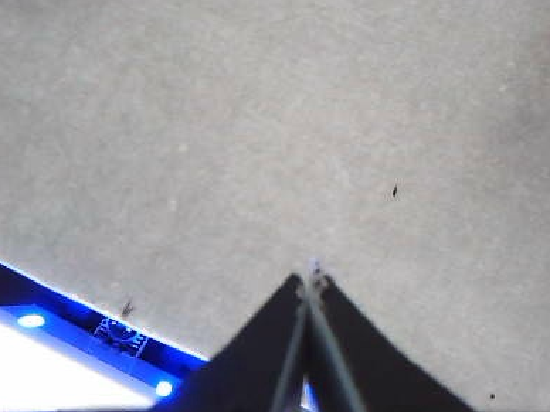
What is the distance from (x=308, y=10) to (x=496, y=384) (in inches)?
9.48

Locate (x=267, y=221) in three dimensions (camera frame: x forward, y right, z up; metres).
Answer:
(0.368, -0.004, -0.009)

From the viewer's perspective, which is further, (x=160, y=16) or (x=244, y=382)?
(x=160, y=16)

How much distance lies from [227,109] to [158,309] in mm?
120

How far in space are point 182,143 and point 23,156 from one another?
8.9 cm

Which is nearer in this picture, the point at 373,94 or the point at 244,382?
the point at 244,382

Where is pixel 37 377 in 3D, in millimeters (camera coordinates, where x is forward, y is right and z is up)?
(370, -130, -94)

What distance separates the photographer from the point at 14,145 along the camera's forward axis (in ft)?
1.222

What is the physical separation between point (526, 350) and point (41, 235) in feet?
0.920

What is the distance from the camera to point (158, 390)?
0.366 m

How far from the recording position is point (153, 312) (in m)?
0.367

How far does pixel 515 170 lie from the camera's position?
364 mm

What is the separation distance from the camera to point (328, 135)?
36.8 centimetres

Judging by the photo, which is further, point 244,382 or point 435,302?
point 435,302

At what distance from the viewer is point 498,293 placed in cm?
36.2

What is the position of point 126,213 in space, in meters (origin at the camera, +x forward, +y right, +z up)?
(0.370, -0.084, -0.004)

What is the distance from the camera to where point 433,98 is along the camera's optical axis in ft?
1.206

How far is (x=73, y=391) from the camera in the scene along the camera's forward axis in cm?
37.0

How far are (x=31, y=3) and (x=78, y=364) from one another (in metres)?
0.208

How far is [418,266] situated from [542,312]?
0.074 m

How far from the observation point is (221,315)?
367mm
